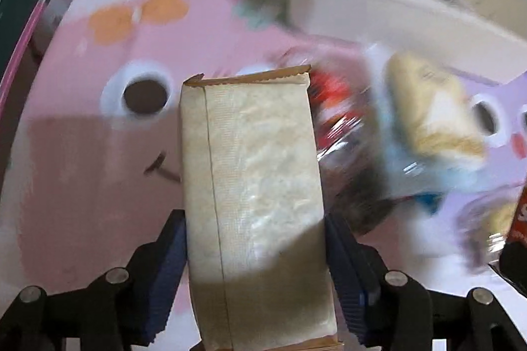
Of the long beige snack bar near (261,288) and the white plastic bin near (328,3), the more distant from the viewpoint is the white plastic bin.
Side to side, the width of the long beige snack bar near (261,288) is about 5.0 centimetres.
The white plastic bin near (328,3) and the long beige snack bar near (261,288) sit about 22.7 centimetres from each other.
